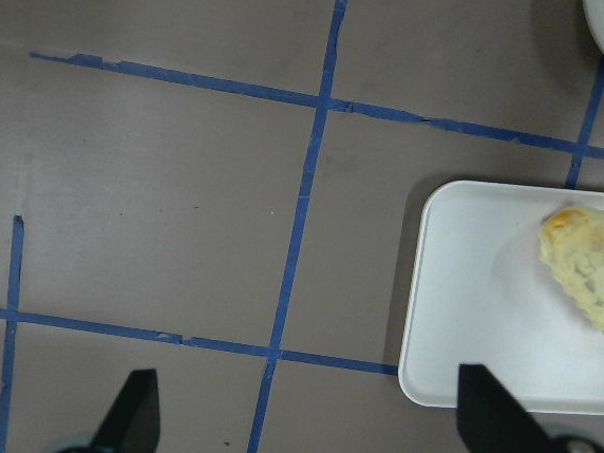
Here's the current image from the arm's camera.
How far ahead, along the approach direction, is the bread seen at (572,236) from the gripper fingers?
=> 25.8 cm
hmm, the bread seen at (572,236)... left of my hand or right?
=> Right
